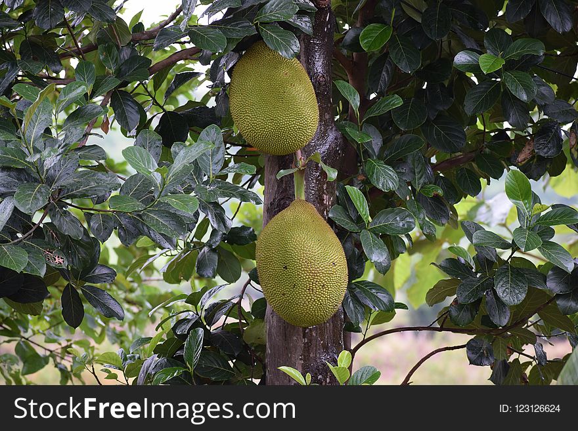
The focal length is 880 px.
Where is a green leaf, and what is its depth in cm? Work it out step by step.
Pixel: (37, 105)
Endpoints: (24, 132), (50, 84)
Span in the image = sqrt((50 - 24)^2 + (132 - 84)^2) = 55 px
Actual span: about 13.1 cm
Depth = focal length * actual span / span in the image = 880 * 13.1 / 55 = 209.6 cm
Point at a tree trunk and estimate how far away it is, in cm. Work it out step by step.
Pixel: (323, 198)
Endpoints: (294, 382), (320, 1)
Span in the image = sqrt((320 - 294)^2 + (382 - 1)^2) = 382 px
Actual span: about 107.9 cm
Depth = focal length * actual span / span in the image = 880 * 107.9 / 382 = 248.6 cm
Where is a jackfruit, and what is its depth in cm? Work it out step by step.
Pixel: (301, 266)
Endpoints: (291, 203), (312, 325)
Span in the image = sqrt((312 - 291)^2 + (325 - 203)^2) = 124 px
Actual span: about 31.8 cm
Depth = focal length * actual span / span in the image = 880 * 31.8 / 124 = 225.7 cm
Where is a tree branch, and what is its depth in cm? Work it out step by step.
Pixel: (133, 39)
Endpoints: (61, 57), (182, 10)
Span in the image = sqrt((182 - 61)^2 + (57 - 10)^2) = 130 px
Actual span: about 39.2 cm
Depth = focal length * actual span / span in the image = 880 * 39.2 / 130 = 265.4 cm
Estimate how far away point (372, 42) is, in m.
2.509
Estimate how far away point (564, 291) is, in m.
2.525
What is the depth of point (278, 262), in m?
2.250
